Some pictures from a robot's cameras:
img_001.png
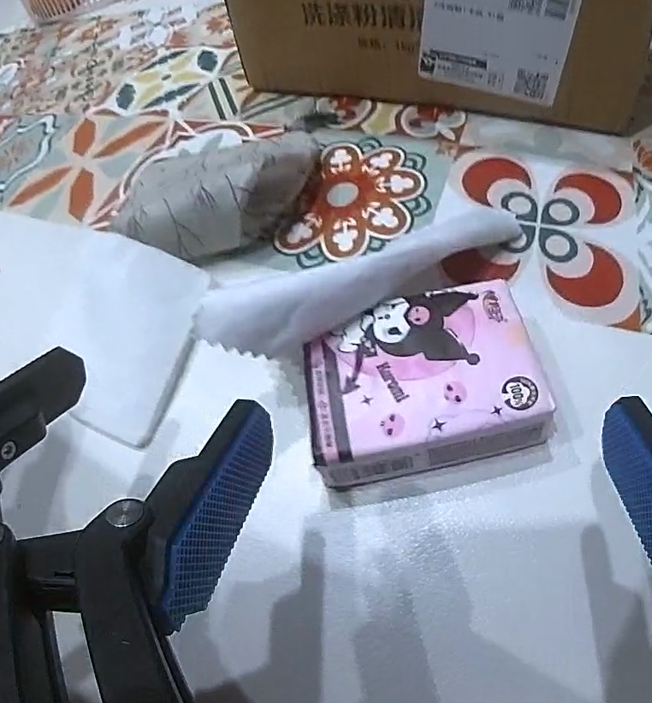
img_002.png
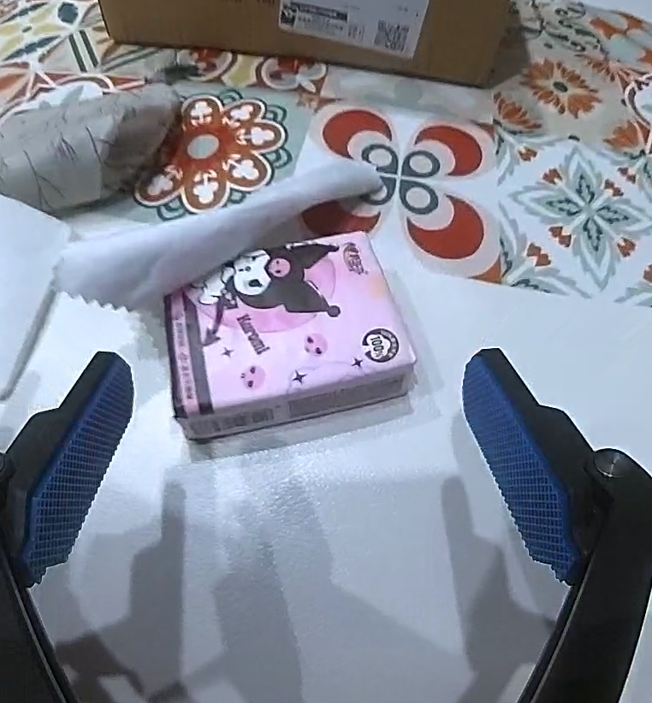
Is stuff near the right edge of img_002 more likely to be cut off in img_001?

yes

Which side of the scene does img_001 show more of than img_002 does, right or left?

left

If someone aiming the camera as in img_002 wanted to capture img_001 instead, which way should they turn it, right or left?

left

